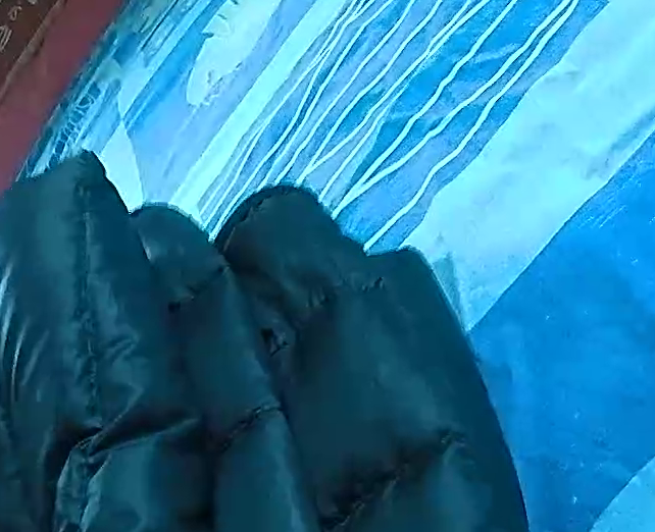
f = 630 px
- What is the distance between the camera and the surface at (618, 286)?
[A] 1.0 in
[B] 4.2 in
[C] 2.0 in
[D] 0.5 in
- B
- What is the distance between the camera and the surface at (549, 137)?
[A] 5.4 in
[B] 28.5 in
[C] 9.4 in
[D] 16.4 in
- A
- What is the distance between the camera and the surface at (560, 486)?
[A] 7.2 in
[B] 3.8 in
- B
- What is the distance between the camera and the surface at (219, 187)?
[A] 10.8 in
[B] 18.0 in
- A
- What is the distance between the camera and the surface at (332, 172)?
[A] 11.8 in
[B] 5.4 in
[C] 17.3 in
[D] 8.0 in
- D
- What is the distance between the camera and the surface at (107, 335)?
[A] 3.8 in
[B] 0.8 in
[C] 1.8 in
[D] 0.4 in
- A
